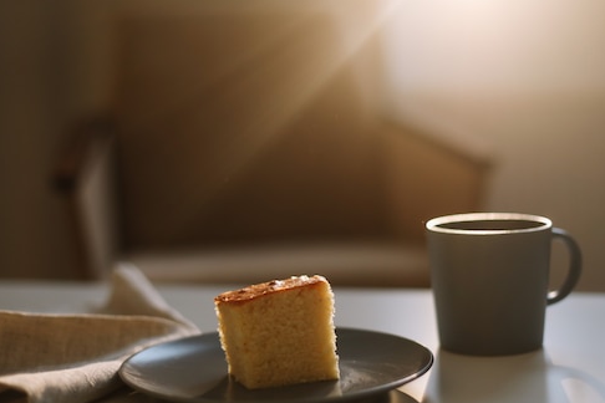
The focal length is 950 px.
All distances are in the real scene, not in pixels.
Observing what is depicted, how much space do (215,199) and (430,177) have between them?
1.65 ft

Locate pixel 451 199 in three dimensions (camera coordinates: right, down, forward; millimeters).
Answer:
(290, -4, 1844)

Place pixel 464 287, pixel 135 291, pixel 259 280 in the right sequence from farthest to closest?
pixel 259 280
pixel 135 291
pixel 464 287

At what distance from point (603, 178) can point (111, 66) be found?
1182 mm

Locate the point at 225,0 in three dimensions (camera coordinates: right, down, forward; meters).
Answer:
(-0.20, -0.53, 2.50)

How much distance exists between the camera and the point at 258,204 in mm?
2085

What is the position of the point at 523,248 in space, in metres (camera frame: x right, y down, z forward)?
(0.17, 0.04, 0.73)

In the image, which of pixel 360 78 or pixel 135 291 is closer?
pixel 135 291

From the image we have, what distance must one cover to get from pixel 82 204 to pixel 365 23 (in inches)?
38.1

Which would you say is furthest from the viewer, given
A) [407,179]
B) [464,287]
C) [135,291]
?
[407,179]

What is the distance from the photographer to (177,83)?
2.21 metres

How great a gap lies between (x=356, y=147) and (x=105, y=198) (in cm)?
55

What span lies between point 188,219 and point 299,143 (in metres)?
0.30

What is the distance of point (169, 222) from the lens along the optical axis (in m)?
2.09

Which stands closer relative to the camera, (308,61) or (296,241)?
(296,241)

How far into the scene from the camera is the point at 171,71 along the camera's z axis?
2205 mm

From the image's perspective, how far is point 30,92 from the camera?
254cm

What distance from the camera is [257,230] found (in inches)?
81.5

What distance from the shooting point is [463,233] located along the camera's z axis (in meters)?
0.73

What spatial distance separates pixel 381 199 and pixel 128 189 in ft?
1.82

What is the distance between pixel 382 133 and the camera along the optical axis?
7.16ft

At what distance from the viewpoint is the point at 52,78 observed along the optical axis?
2.53 meters

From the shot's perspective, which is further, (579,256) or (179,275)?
(179,275)
